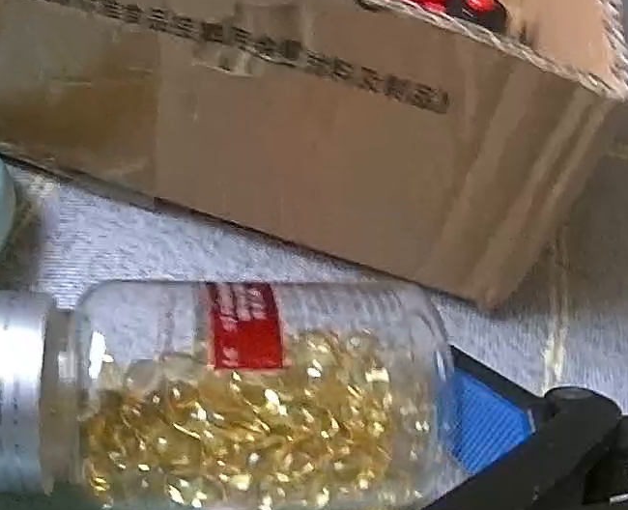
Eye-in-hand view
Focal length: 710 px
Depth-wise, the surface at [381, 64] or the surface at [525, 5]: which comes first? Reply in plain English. The surface at [381, 64], I think.
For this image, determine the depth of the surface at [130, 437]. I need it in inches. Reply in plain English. 4.2 in.
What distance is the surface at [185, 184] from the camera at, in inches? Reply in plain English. The depth is 6.9 in.
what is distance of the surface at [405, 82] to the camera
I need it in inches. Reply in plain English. Roughly 5.5 in.
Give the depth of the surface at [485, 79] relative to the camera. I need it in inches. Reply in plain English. 5.2 in.
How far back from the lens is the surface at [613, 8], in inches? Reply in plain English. 6.2 in from the camera.
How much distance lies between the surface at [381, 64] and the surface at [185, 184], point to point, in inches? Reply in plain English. Looks like 2.5 in.
